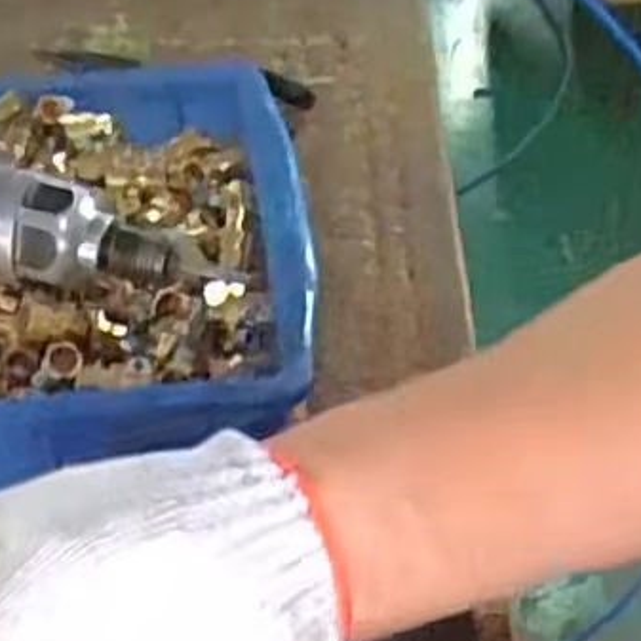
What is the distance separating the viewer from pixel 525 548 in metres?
0.33

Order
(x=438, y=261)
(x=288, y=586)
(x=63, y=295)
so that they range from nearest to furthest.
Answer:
(x=288, y=586) → (x=63, y=295) → (x=438, y=261)

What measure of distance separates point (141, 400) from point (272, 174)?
126 mm

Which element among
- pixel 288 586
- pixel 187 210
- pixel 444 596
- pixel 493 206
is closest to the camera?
pixel 288 586

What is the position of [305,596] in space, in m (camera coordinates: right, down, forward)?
(-0.004, 0.071, 0.289)

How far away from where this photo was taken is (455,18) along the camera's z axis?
239.5 cm

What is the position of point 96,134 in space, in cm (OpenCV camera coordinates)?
(-9.4, -7.8, 47.9)

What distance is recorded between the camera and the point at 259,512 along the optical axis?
0.929 ft

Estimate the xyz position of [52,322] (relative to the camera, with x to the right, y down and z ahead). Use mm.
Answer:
(-95, 0, 396)

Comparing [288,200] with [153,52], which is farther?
[153,52]

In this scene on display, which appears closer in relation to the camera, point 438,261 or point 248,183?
point 248,183

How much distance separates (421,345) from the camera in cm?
50.1

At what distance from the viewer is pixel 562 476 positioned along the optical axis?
33.3cm

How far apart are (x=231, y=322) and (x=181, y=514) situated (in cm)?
15.3

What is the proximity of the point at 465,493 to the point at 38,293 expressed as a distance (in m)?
0.18

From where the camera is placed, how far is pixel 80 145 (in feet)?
1.57

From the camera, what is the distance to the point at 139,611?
260 millimetres

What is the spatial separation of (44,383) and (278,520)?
0.13 m

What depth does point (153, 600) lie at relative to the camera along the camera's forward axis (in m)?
0.26

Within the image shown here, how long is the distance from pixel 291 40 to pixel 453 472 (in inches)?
16.82

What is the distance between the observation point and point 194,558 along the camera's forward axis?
26.8 centimetres

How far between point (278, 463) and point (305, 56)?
430 millimetres
